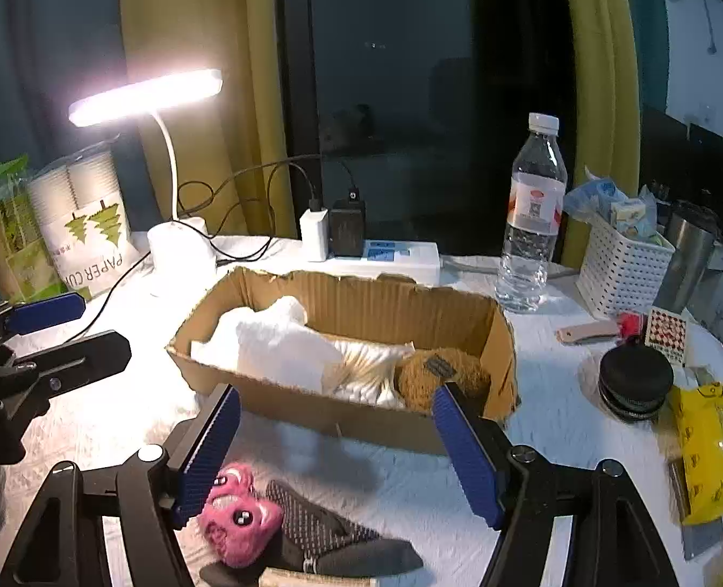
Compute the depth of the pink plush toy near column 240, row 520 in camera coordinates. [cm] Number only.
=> 14.9
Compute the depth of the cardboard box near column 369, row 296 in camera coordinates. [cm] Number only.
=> 30.5
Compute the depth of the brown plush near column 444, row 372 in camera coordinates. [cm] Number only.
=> 25.0
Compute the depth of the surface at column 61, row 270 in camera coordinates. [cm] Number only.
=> 34.0
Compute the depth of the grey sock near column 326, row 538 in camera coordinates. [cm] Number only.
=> 14.7
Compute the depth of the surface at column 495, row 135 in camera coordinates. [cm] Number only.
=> 77.8
